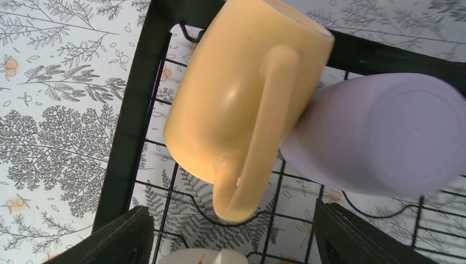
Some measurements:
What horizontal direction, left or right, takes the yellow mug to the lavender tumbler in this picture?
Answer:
Right
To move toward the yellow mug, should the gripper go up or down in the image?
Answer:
Up
